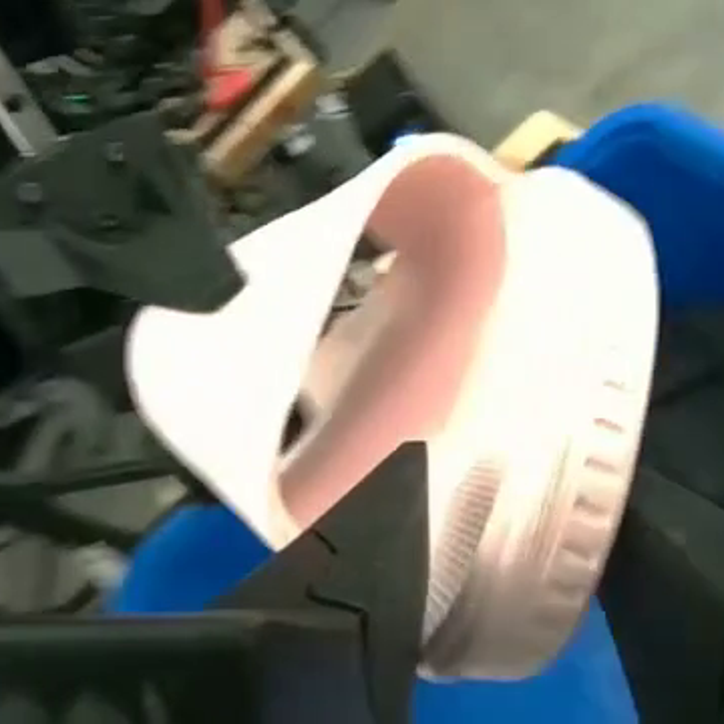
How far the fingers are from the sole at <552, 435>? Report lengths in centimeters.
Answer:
Approximately 2.2 cm.
